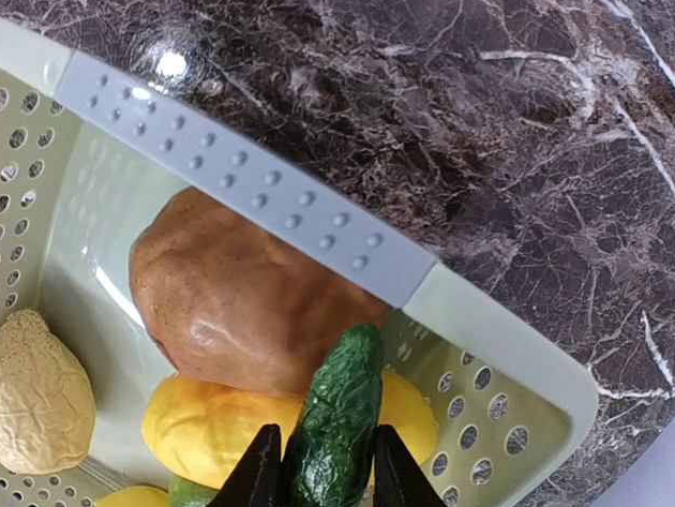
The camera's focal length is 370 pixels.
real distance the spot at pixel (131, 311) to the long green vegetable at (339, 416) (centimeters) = 12.6
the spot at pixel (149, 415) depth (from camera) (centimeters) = 11.7
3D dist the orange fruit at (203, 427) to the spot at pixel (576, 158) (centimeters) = 17.8
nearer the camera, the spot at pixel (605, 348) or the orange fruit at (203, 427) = orange fruit at (203, 427)
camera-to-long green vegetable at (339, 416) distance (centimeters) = 7.6
